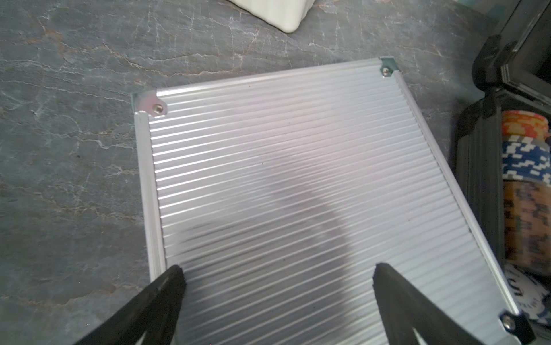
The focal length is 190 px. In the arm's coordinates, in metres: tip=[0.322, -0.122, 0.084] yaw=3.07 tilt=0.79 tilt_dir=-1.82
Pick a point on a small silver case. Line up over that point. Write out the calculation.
Small silver case: at (297, 178)
Where the gripper would land: (273, 271)
Error right in the picture ~ 0.015 m
Error up in the picture ~ 0.051 m
Picture right, in the arm's axes = (cos(yaw), sin(yaw)) = (cos(3.07), sin(3.07)) = (-0.997, 0.072)
Picture up, in the arm's axes = (-sin(yaw), cos(yaw)) = (-0.072, -0.997)
Move = error right * picture right + error up * picture up = 0.015 * (-0.997, 0.072) + 0.051 * (-0.072, -0.997) = (-0.019, -0.050) m
Target = tip + move = (0.322, -0.122) + (-0.019, -0.050) = (0.303, -0.172) m
Distance to move = sqrt((-0.019)**2 + (-0.050)**2) = 0.053 m
Lined up before moving (within 0.02 m)? 0.053 >= 0.02, so no
